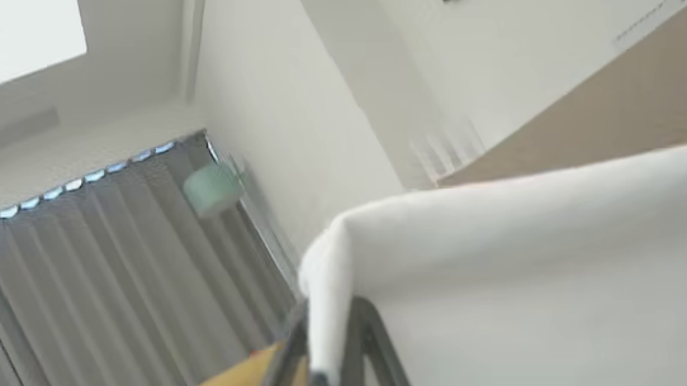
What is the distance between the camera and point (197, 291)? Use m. 3.50 m
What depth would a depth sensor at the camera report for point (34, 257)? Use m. 3.33 m
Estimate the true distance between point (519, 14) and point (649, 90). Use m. 0.64 m
